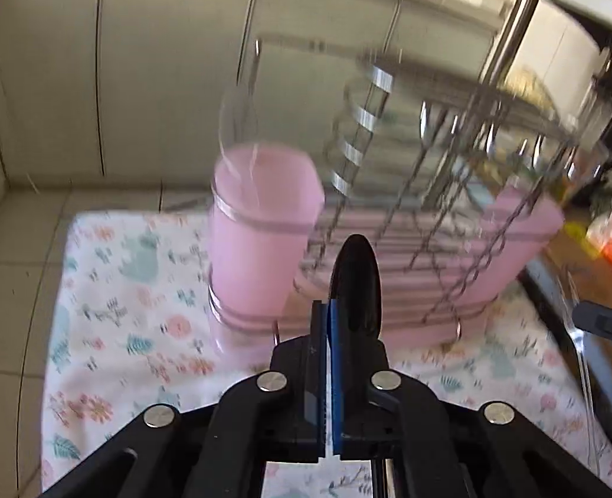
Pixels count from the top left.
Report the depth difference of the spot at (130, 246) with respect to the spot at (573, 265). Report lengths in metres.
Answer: -0.110 m
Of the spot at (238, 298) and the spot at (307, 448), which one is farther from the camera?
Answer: the spot at (238, 298)
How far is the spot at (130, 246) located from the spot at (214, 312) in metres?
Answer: 0.127 m
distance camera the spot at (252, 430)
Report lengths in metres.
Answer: 0.068 m
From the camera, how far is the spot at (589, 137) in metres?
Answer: 0.506 m
